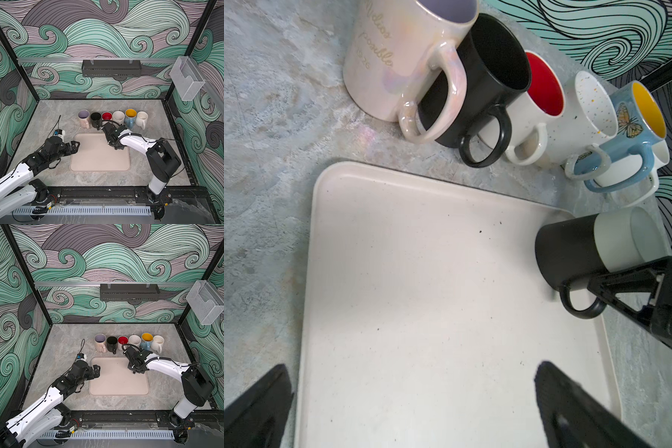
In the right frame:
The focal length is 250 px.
(1) Operator here: in the gripper camera, should I jog up or down to aim at the pink mug at (399, 64)?
(A) down (B) up
Solution: B
(2) how far to strafe and how far to raise or lower to aim at the blue mug at (630, 114)
(A) left 287 millimetres and up 66 millimetres (B) right 287 millimetres and up 66 millimetres (C) right 287 millimetres and down 66 millimetres (D) left 287 millimetres and down 66 millimetres
Solution: B
(3) How far in front of the end effector tip, along its axis, is the blue mug at (630, 114)?
(A) 164 millimetres (B) 290 millimetres (C) 513 millimetres (D) 907 millimetres
Solution: B
(4) i need the depth for the pink mug at (399, 64)
(A) 351 millimetres (B) 589 millimetres (C) 209 millimetres (D) 125 millimetres
Solution: C
